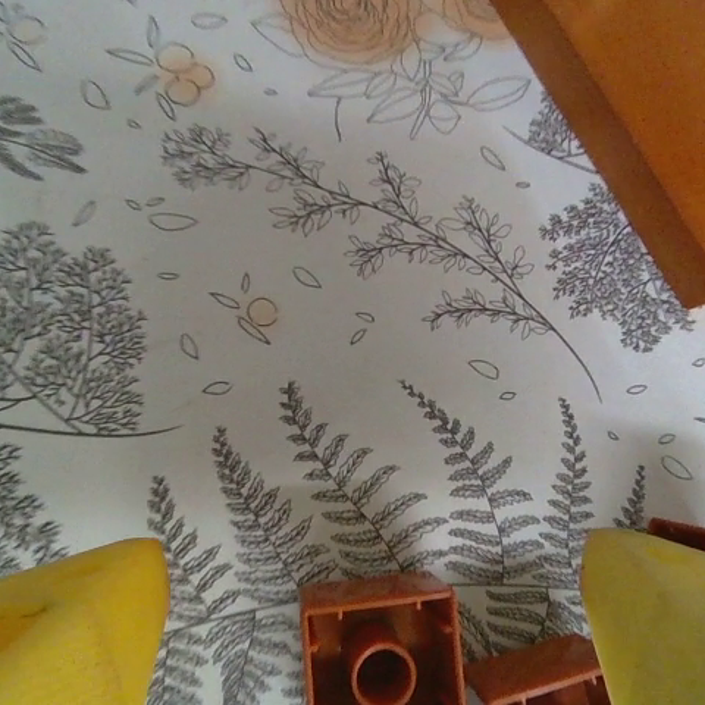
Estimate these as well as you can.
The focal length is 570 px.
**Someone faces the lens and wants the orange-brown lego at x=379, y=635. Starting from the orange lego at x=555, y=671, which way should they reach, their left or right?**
right

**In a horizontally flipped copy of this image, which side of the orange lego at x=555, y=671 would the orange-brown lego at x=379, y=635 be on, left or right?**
right

